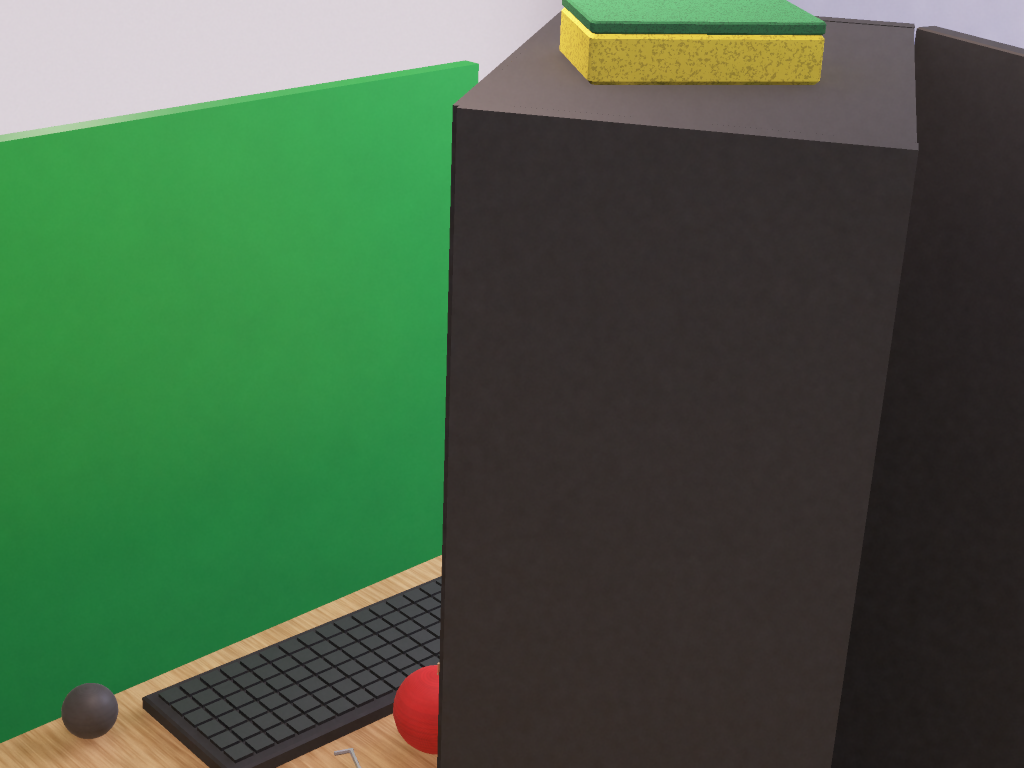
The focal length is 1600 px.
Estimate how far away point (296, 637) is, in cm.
135.8
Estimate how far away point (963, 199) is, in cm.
90.5
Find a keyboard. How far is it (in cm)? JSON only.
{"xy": [304, 685], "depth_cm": 128.8}
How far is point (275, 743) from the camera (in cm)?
122.1
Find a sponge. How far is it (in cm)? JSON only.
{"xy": [692, 42], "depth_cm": 74.2}
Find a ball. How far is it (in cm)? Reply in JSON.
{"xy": [89, 711], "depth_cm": 121.7}
